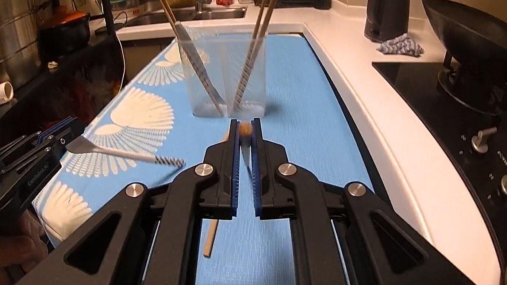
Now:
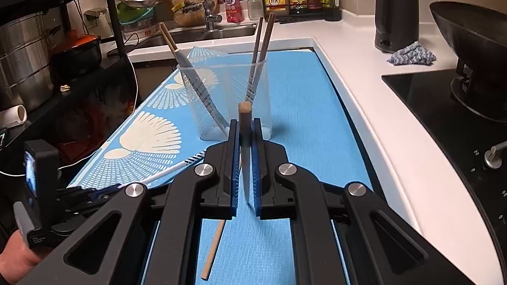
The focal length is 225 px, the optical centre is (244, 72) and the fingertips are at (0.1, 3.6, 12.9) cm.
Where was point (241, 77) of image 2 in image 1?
[239, 55]
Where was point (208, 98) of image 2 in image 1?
[204, 73]
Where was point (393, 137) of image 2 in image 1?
[384, 116]
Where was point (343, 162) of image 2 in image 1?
[336, 139]
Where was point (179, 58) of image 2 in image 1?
[178, 32]
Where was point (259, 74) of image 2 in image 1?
[258, 51]
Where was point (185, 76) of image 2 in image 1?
[182, 50]
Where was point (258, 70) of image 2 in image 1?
[258, 47]
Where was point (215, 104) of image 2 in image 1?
[211, 81]
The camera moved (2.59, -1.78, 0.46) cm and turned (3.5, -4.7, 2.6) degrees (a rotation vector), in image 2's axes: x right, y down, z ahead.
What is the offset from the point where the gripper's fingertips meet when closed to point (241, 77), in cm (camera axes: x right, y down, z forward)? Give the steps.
Same point in image 1: (239, 55)
Lens distortion: small
With the camera's turn undone = (239, 55) rotated by (-3.5, 4.7, -2.6) degrees = (257, 69)
Shift in x = 257 - 241 = 16 px
Pixels from centre = 257 - 244 = 13 px
Depth = (focal length × move right - pixels from centre × move ahead) / shift = (225 × 2.59 - 13 × 0.46) / 16 = (582.75 - 5.98) / 16 = 576.77 / 16 = 36.0 cm
Right of the camera = (x - centre x) × depth / focal length = (241 - 244) × 36.0 / 225 = -0.5 cm
Down from the camera = (y - centre y) × depth / focal length = (77 - 72) × 36.0 / 225 = 0.8 cm
From the fingertips = (right, down, depth) - fingertips = (-0.5, 0.8, 36.0) - (0.1, 3.6, 12.9) = (-0.6, -2.8, 23.1) cm
Between the fingers? no
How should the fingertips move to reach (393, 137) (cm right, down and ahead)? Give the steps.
Same point in image 1: (384, 116)
Lens distortion: too large to triangulate
Depth by eye ≈ 26.6 cm
Right of the camera ≈ 21.9 cm
Down from the camera ≈ 9.5 cm
From the fingertips = (right, down, depth) - fingertips = (21.9, 9.5, 26.6) - (0.1, 3.6, 12.9) = (21.8, 5.9, 13.7) cm
Between the fingers? no
